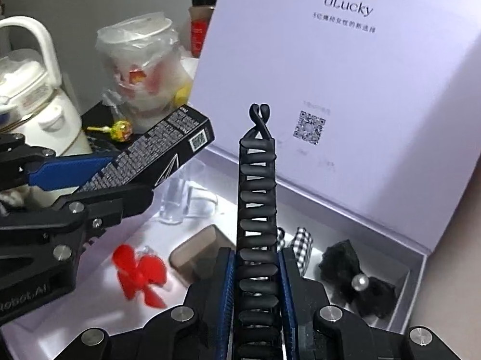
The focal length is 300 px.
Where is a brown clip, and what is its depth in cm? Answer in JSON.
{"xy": [200, 254], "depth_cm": 19.8}
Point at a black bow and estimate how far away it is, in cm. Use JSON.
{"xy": [358, 278], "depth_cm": 18.0}
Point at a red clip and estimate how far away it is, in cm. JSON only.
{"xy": [142, 278], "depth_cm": 19.5}
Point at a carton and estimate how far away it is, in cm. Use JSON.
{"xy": [161, 148], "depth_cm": 15.4}
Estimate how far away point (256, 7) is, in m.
0.20
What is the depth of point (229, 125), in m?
0.23
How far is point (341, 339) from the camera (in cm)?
6.5
